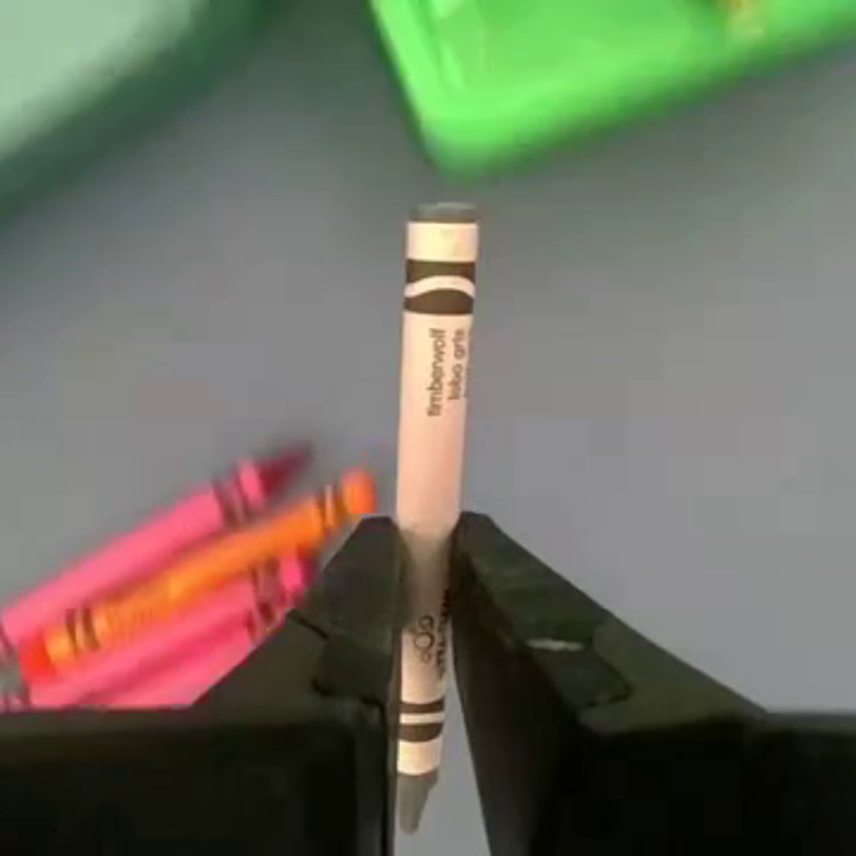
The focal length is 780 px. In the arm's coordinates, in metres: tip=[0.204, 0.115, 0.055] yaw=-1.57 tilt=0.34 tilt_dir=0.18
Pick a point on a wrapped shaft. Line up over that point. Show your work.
Wrapped shaft: pixel (426, 529)
Going straight down, the gripper lands at: (423, 503)
Gap right in the image ≈ -0.001 m
Gap up in the image ≈ 0.006 m, ignoring height (the point only appears below the landing spot because of the viewpoint)
Image right, in the arm's axes = (cos(yaw), sin(yaw)) = (cos(-1.57), sin(-1.57)) = (0.001, -1.000)
Image up, in the arm's axes = (-sin(yaw), cos(yaw)) = (1.000, 0.001)
Move = gap right * image right + gap up * image up = -0.001 * (0.001, -1.000) + 0.006 * (1.000, 0.001) = (0.006, 0.001) m
New position = tip + move = (0.204, 0.115) + (0.006, 0.001) = (0.210, 0.116) m
Length of the move = sqrt(0.006^2 + 0.001^2) = 0.006 m
Already lined up (within 0.02 m)? 0.006 < 0.02, so yes
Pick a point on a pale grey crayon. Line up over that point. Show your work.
Pale grey crayon: pixel (433, 384)
Going straight down, the gripper lands at: (423, 503)
Gap right in the image ≈ 0.000 m
Gap up in the image ≈ 0.024 m
Image right, in the arm's axes = (cos(yaw), sin(yaw)) = (cos(-1.57), sin(-1.57)) = (0.001, -1.000)
Image up, in the arm's axes = (-sin(yaw), cos(yaw)) = (1.000, 0.001)
Move = gap right * image right + gap up * image up = 0.000 * (0.001, -1.000) + 0.024 * (1.000, 0.001) = (0.024, 0.000) m
New position = tip + move = (0.204, 0.115) + (0.024, 0.000) = (0.228, 0.115) m
Length of the move = sqrt(0.024^2 + 0.000^2) = 0.024 m
Already lined up (within 0.02 m)? 0.024 >= 0.02, so no
